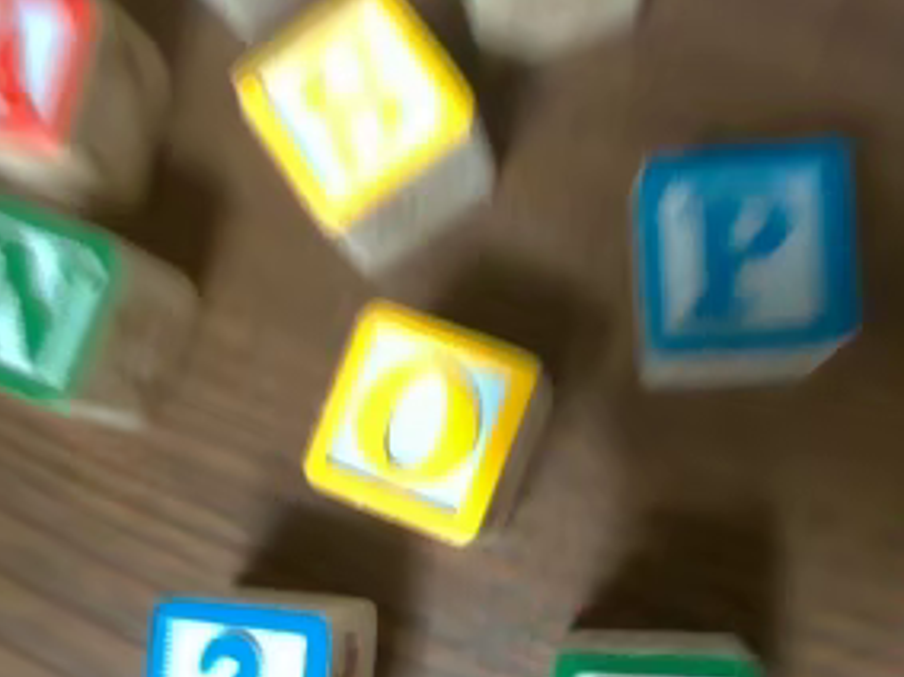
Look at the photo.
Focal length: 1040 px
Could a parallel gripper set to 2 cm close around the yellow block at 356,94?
no
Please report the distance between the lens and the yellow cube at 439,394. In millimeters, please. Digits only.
161
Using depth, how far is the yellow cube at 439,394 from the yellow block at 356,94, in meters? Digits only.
0.051
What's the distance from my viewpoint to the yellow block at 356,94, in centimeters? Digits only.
16.6
